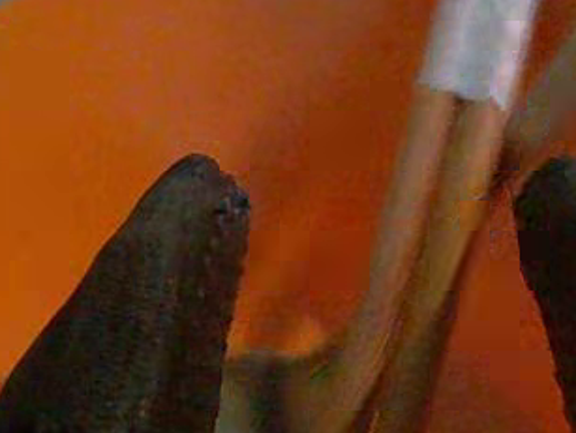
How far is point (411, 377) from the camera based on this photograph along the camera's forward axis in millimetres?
106

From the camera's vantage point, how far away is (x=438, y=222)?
108 millimetres

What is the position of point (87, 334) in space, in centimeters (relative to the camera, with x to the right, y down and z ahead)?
(-1.8, 1.0, 6.9)

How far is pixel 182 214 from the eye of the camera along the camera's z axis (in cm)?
8.6

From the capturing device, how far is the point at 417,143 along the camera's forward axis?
0.366 ft

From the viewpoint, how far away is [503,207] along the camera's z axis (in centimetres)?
11.5

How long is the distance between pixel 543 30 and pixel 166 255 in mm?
70

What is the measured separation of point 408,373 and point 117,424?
5.3 centimetres

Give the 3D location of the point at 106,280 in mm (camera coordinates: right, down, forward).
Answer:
(-17, 6, 75)

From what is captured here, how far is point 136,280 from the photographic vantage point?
7.4 centimetres

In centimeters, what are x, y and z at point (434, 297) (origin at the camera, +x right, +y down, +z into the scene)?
(2.0, 1.1, 10.6)

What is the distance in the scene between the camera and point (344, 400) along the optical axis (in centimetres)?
10.9

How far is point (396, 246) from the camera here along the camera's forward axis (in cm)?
10.9

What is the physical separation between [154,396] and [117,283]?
1.3cm

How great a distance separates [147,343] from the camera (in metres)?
0.068
